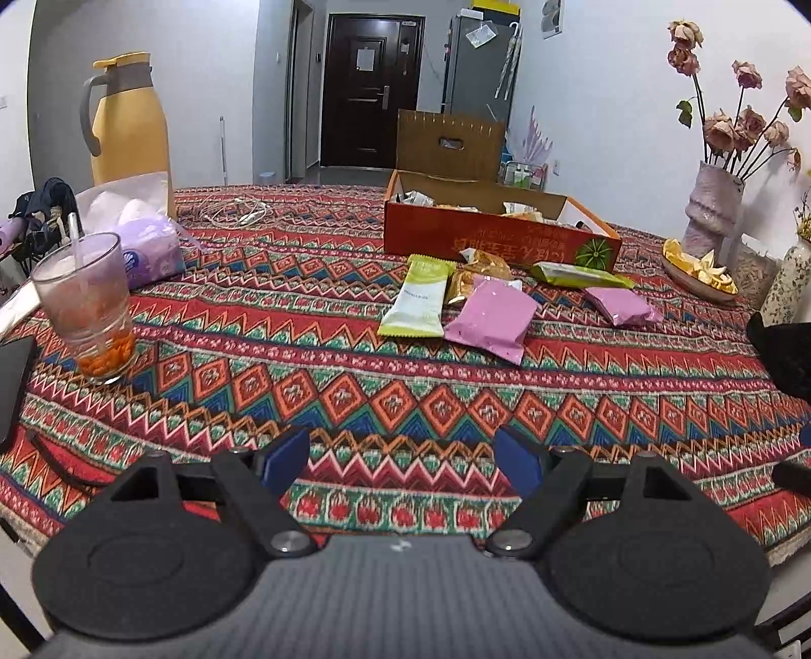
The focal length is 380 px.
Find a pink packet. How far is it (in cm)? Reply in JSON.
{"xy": [494, 321], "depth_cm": 33.2}
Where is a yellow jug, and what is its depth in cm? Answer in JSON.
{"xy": [127, 138], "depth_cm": 38.6}
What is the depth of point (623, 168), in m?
1.196
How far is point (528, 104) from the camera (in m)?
2.254
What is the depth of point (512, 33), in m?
2.252
